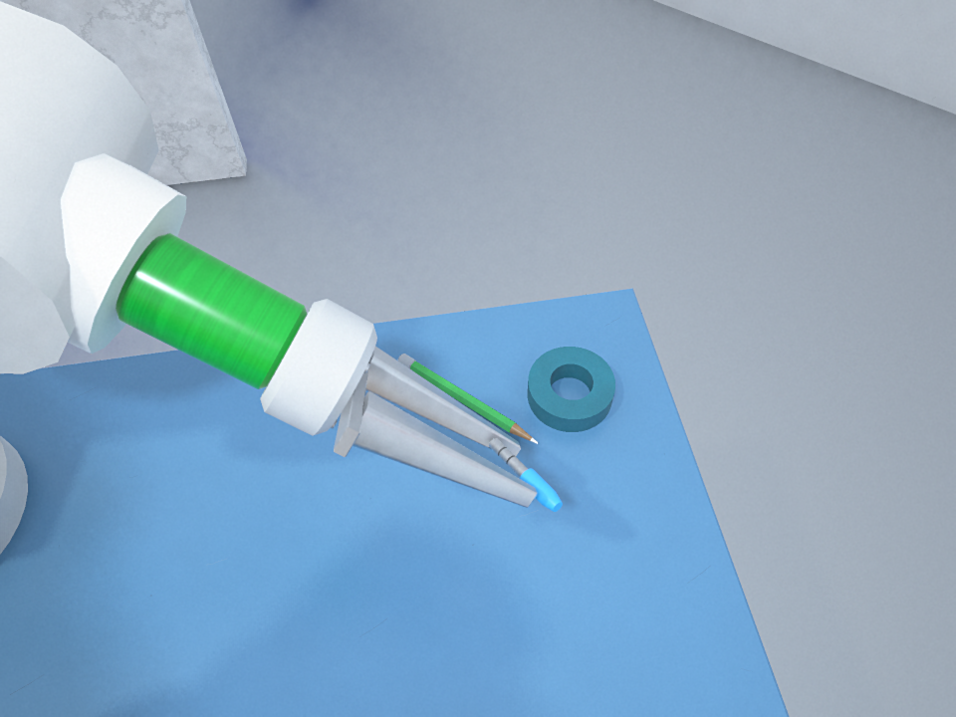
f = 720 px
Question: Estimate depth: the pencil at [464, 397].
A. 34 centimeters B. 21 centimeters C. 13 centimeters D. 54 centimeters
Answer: D

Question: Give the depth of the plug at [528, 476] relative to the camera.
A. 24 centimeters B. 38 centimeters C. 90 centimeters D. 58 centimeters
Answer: B

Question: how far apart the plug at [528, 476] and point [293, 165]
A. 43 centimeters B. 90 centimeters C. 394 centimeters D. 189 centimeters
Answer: D

